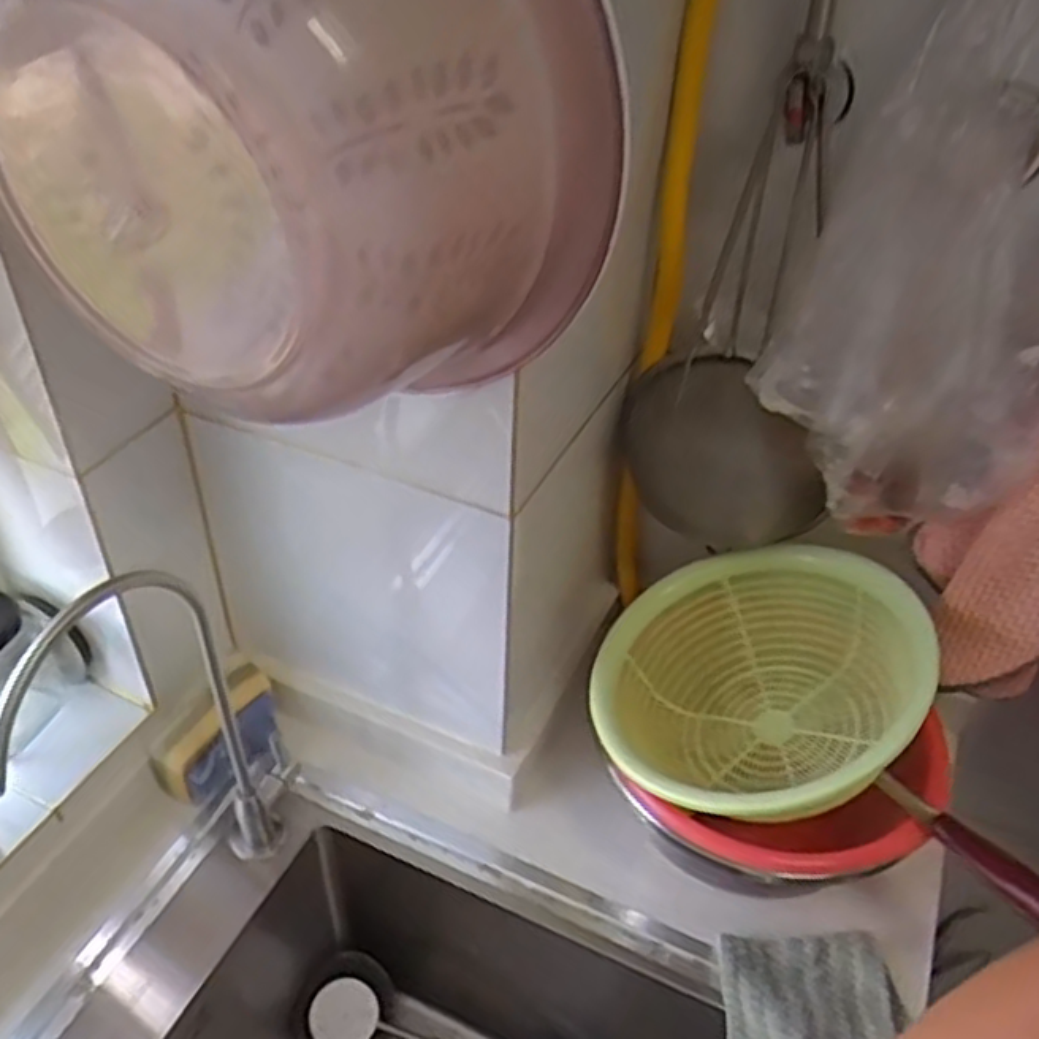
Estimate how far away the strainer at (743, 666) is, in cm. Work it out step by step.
Edge pixels: (587, 684), (938, 682)
Physical size ~ 25.9 cm
Size in the image = sqrt((938 - 587)**2 + (684 - 682)**2) = 351 px
Focal length ~ 930 px
Depth = focal length * physical size / size in the image = 930 * 25.9 / 351 = 68.6 cm
